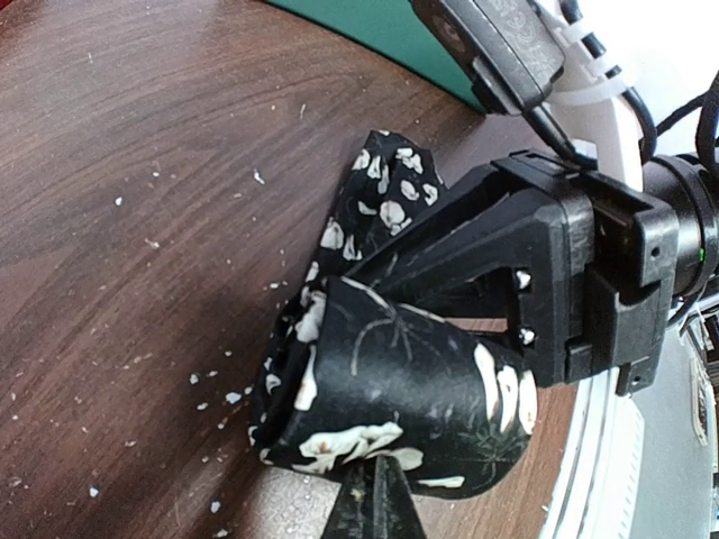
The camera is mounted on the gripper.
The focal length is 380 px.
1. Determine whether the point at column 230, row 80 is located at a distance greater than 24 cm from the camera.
No.
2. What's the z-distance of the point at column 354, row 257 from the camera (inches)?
About 7.0 in.
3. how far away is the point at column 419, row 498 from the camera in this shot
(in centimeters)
The camera is 14.5 cm from the point at column 419, row 498.
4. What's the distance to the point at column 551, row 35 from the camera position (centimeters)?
Looks like 8.1 cm.
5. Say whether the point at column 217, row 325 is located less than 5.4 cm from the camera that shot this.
No.
